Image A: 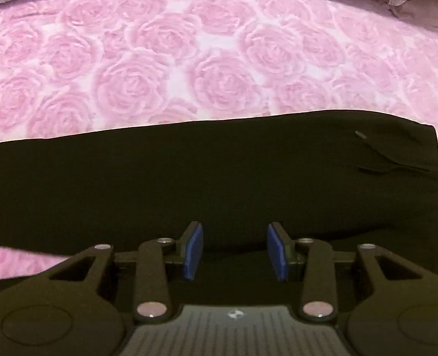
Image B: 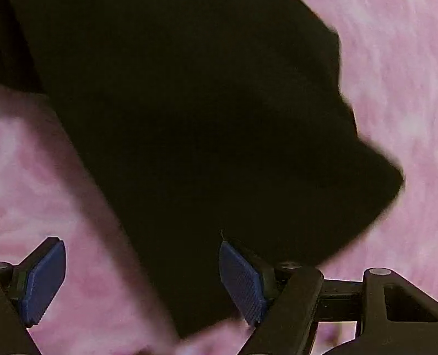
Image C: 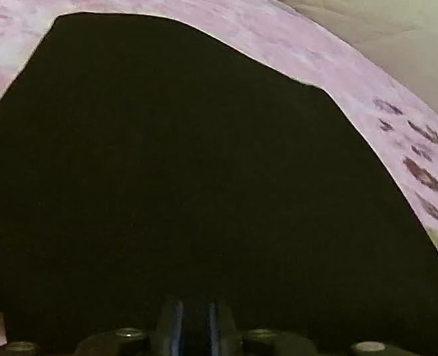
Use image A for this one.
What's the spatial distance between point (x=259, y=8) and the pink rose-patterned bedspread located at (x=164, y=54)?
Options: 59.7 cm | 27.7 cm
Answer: 27.7 cm
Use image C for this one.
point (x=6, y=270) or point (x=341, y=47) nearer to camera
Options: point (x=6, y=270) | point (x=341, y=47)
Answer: point (x=6, y=270)
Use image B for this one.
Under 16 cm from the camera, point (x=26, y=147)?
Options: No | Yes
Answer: No
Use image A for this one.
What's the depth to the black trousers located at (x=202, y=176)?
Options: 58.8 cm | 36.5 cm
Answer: 36.5 cm
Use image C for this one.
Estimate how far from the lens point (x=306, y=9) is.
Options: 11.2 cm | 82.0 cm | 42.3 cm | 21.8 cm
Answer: 82.0 cm
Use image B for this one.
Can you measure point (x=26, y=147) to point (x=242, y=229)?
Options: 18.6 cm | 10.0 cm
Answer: 18.6 cm
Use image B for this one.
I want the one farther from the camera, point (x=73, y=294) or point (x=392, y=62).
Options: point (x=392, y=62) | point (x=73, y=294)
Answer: point (x=392, y=62)
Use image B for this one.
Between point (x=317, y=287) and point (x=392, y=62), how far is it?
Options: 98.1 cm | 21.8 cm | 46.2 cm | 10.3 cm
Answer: 46.2 cm
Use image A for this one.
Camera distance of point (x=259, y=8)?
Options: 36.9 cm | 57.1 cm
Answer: 57.1 cm
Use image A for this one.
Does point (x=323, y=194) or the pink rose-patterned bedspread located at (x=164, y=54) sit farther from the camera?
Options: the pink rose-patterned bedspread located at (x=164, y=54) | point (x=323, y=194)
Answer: the pink rose-patterned bedspread located at (x=164, y=54)
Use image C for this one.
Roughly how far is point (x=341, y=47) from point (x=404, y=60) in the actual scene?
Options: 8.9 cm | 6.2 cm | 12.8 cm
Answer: 12.8 cm
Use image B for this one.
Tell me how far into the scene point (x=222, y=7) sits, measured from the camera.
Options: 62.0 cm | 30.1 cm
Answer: 30.1 cm
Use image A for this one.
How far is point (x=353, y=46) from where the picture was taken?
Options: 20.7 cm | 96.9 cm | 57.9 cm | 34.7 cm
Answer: 57.9 cm
